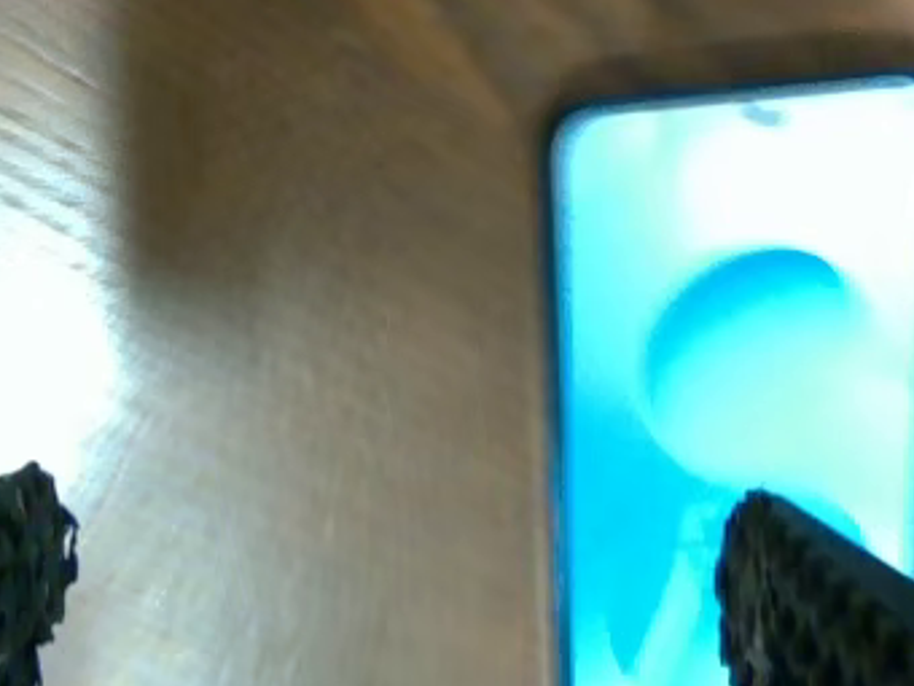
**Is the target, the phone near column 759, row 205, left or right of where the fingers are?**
Right

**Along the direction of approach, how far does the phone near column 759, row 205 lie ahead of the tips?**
Around 2.6 inches

